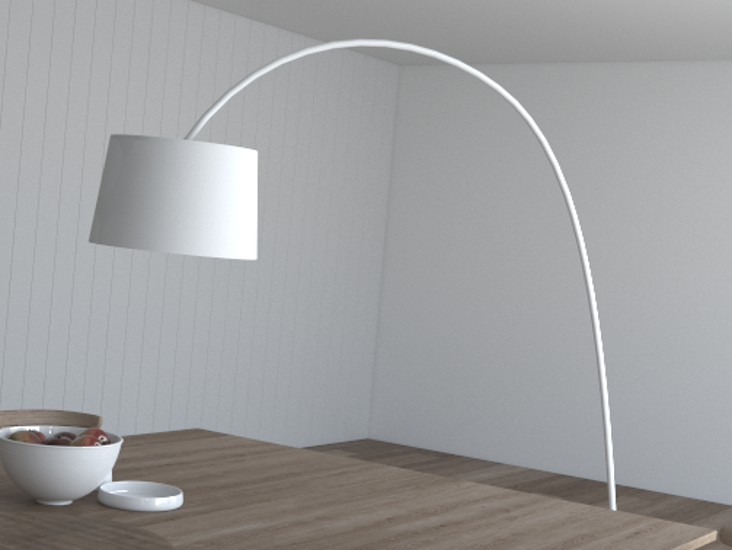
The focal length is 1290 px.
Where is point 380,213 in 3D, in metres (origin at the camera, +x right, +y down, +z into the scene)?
(0.10, -0.47, 9.70)

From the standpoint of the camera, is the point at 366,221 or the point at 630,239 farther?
the point at 366,221

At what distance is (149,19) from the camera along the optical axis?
24.3ft

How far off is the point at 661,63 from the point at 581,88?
0.58 meters

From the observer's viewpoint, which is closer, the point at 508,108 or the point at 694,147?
the point at 694,147

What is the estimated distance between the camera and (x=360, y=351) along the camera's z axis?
962 cm

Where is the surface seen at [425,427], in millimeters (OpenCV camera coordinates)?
(440, 1123, 9549)

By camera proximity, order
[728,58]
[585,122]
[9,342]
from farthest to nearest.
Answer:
1. [585,122]
2. [728,58]
3. [9,342]

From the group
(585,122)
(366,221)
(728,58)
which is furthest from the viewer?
(366,221)

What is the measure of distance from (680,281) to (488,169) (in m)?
1.63

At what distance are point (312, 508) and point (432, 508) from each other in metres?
0.36

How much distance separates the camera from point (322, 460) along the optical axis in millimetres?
4135

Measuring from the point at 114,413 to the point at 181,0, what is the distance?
2485mm

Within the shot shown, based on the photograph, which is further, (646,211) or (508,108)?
(508,108)

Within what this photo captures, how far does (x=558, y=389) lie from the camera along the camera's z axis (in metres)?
8.99

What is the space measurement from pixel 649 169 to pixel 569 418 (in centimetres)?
178

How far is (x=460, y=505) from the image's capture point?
3594 mm

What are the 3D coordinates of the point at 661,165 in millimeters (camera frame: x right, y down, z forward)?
(1955, -731, 8634)

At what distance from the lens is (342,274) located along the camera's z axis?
9342 millimetres

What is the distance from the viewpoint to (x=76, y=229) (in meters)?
7.07

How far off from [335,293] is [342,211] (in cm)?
59

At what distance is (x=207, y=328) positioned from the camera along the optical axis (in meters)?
8.10

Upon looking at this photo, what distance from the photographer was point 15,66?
660cm
